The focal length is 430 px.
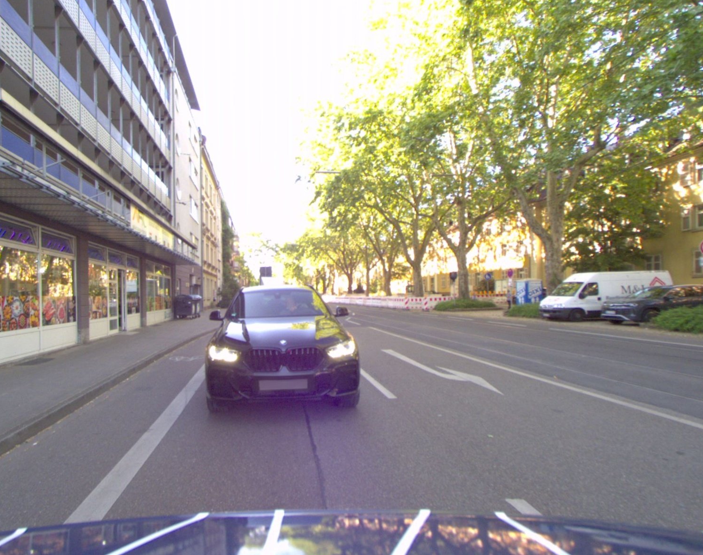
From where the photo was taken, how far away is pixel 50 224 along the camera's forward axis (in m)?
9.02

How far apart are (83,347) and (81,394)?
563cm

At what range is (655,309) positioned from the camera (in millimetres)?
19413

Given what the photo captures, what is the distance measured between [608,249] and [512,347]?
25479 millimetres

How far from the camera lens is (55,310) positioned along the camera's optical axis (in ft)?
31.2

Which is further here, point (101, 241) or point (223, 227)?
point (223, 227)

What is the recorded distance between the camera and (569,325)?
21.5 metres

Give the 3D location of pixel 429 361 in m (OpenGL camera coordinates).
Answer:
(1.70, -1.98, -10.48)

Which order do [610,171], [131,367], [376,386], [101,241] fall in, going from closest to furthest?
[376,386]
[131,367]
[101,241]
[610,171]

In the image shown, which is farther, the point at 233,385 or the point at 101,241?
the point at 101,241

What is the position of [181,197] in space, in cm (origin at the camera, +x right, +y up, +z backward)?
(-1085, 504, -2577)

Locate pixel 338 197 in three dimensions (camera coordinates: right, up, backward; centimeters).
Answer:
(-157, 684, -3771)

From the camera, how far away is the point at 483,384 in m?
8.02

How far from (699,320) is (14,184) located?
20.1 meters

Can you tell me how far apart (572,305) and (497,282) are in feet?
84.9

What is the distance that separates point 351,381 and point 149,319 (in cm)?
1579

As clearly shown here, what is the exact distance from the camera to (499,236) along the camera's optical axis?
53735 mm

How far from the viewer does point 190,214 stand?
29377 mm

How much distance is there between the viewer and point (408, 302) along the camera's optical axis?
129 feet

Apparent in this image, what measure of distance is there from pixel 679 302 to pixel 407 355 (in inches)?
553

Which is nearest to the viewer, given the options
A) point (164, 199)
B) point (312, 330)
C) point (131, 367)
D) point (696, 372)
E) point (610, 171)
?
point (312, 330)

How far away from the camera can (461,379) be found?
8.39 metres

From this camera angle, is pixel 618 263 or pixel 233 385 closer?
pixel 233 385
